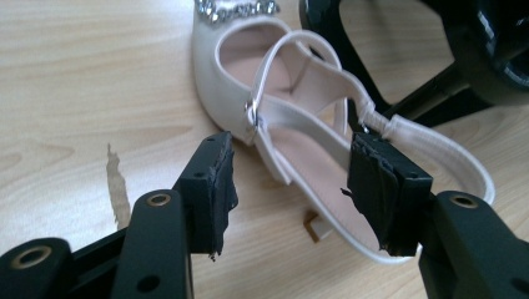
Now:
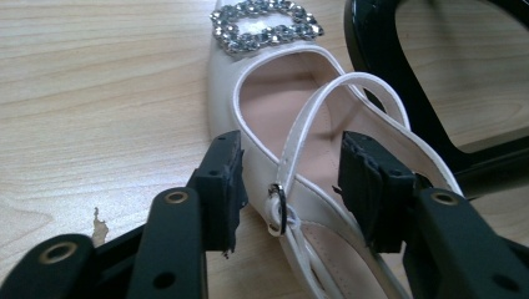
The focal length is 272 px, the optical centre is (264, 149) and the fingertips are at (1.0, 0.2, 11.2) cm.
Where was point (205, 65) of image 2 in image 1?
[188, 39]
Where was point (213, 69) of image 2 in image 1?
[197, 38]
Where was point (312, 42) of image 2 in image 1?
[271, 16]
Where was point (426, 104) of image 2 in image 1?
[364, 72]
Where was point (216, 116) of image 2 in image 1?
[202, 73]
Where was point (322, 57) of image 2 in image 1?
[279, 29]
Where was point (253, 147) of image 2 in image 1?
[232, 86]
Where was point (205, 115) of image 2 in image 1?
[192, 76]
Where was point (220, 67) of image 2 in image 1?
[202, 36]
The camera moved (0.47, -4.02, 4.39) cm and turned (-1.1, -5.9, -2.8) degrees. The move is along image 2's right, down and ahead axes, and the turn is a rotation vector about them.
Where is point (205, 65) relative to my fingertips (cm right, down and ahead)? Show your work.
Match in image 1: (188, 39)
Lens distortion: small
With the camera's turn undone = (188, 39) rotated by (1.1, 5.9, 2.8) degrees = (222, 33)
Disparity in y = 33 - 65 = -32 px
Pixels from centre = 33 - 149 = -116 px
Depth = (focal length * move down - pixels from centre * move ahead) / disparity = (272 * (-4.02) - (-116) * 4.39) / (-32) = (-1093.44 - (-509.24)) / (-32) = -584.2 / (-32) = 18.3 cm
Right of the camera = (x - centre x) * depth / focal length = (205 - 264) * 18.3 / 272 = -4.0 cm
Down from the camera = (y - centre y) * depth / focal length = (65 - 149) * 18.3 / 272 = -5.7 cm
Offset = (right, down, depth) - fingertips = (-4.0, -5.7, 18.3) - (1.0, 0.2, 11.2) = (-5.0, -5.9, 7.1) cm
Between the fingers? no
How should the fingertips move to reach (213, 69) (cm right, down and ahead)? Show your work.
Match in image 1: (197, 38)
Lens distortion: small
With the camera's turn undone = (197, 38) rotated by (1.1, 5.9, 2.8) degrees = (231, 32)
Disparity in y = 32 - 69 = -37 px
Pixels from centre = 32 - 149 = -117 px
Depth = (focal length * move down - pixels from centre * move ahead) / disparity = (272 * (-4.02) - (-117) * 4.39) / (-37) = (-1093.44 - (-513.63)) / (-37) = -579.81 / (-37) = 15.7 cm
Right of the camera = (x - centre x) * depth / focal length = (213 - 264) * 15.7 / 272 = -2.9 cm
Down from the camera = (y - centre y) * depth / focal length = (69 - 149) * 15.7 / 272 = -4.6 cm
Offset = (right, down, depth) - fingertips = (-2.9, -4.6, 15.7) - (1.0, 0.2, 11.2) = (-3.9, -4.8, 4.5) cm
Between the fingers? no
